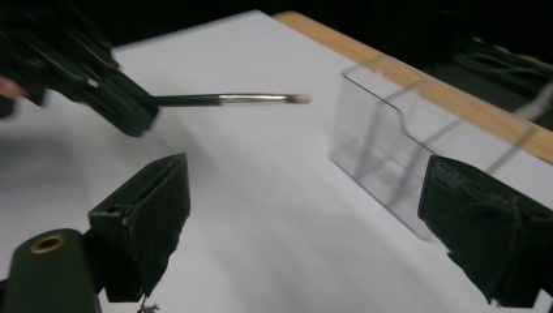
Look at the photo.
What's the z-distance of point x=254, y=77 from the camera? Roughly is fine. 42 centimeters
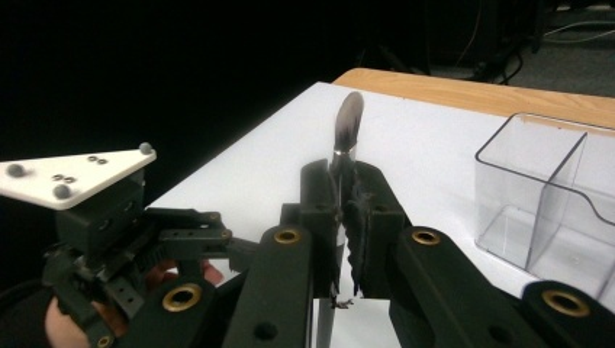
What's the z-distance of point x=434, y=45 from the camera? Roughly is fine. 150 centimeters
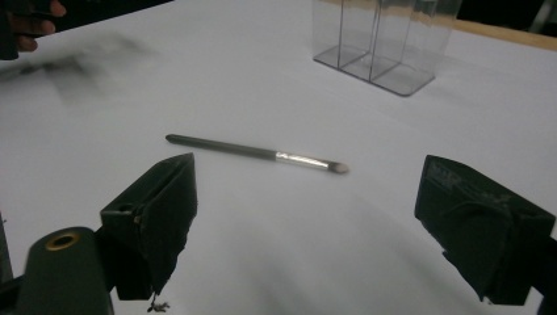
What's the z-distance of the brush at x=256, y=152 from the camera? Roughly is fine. 23 centimeters
